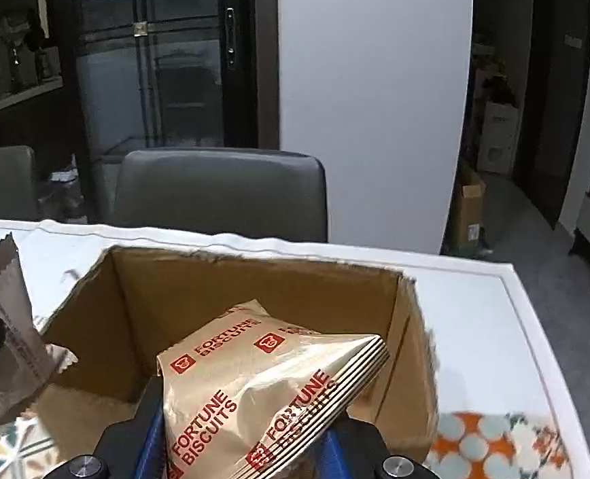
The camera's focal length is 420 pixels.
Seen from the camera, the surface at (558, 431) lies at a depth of 33.4 cm.
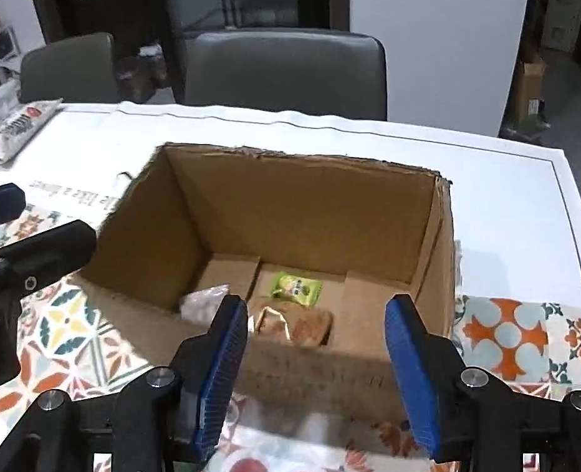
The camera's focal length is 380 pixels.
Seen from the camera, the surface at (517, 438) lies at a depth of 6.1 cm.
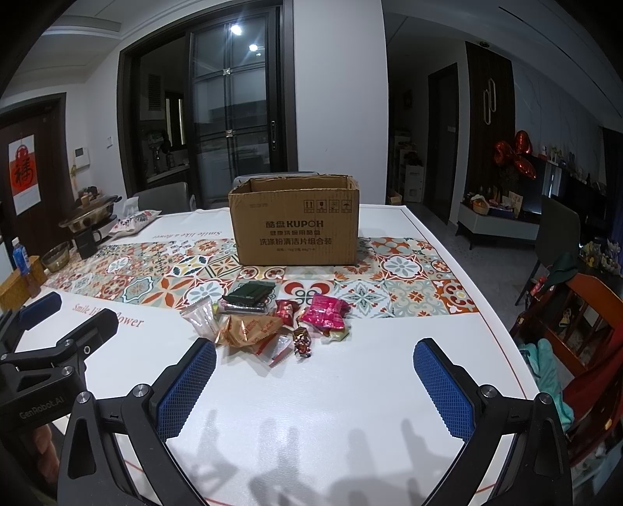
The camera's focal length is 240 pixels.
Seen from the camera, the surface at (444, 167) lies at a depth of 266.8 cm.
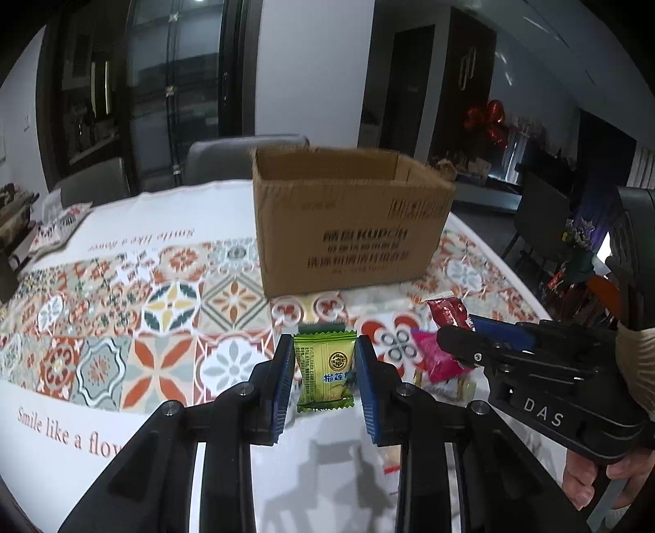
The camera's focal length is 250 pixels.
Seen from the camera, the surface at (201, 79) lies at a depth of 93.4 cm.
